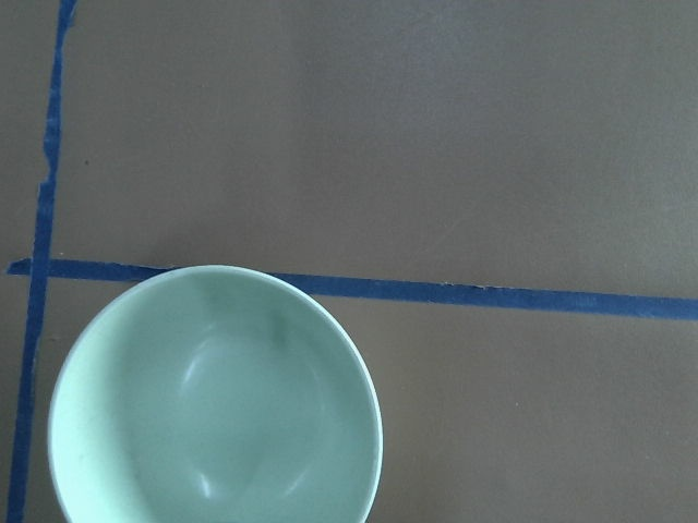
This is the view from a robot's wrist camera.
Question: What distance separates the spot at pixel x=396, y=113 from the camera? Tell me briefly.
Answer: Along the camera's viewing axis, the spot at pixel x=396, y=113 is 25.6 cm out.

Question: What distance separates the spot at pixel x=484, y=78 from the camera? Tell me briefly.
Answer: Along the camera's viewing axis, the spot at pixel x=484, y=78 is 25.2 cm out.

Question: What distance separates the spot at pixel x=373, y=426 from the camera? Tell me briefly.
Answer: Along the camera's viewing axis, the spot at pixel x=373, y=426 is 20.8 cm out.

